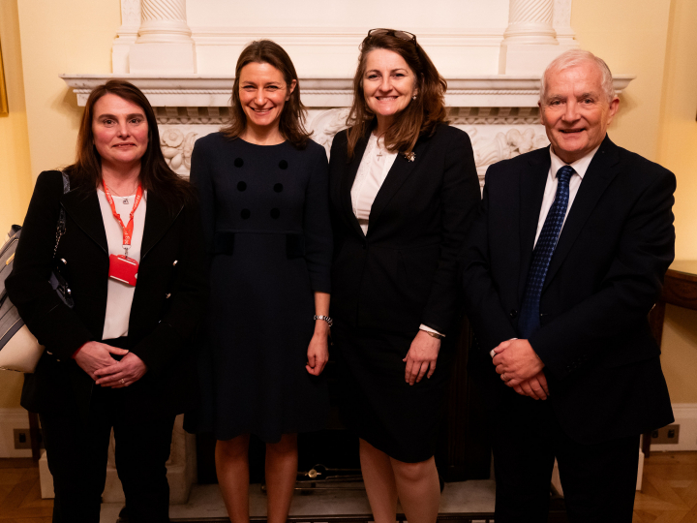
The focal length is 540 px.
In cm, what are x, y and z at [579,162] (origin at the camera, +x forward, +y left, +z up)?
(154, -64, 28)

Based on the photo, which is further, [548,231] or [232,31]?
[232,31]

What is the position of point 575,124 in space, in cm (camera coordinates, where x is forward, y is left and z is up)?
(148, -61, 37)

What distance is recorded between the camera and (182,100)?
2.34 m

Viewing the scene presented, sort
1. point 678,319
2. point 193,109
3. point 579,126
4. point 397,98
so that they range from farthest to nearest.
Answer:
point 678,319 → point 193,109 → point 397,98 → point 579,126

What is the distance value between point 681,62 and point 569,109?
195 cm

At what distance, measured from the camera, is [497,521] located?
5.61ft

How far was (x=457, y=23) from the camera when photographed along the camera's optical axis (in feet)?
8.88

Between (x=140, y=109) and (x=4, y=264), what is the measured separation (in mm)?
638

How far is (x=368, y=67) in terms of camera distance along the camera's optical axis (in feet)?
5.86

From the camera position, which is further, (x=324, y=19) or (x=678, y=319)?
(x=678, y=319)

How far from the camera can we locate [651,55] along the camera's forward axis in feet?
8.76

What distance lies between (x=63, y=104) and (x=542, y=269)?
2.24m

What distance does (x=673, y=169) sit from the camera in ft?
9.84

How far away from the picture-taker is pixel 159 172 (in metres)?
1.75

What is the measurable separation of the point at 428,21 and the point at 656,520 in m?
2.60

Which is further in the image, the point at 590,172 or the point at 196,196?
the point at 196,196

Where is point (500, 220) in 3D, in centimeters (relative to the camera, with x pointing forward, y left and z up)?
(161, -45, 12)

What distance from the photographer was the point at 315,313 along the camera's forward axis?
1.91m

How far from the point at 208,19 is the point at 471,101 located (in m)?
1.32

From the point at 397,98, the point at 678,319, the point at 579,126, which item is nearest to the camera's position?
the point at 579,126

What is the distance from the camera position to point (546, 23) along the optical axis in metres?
2.57

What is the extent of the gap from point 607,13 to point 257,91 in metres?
1.89
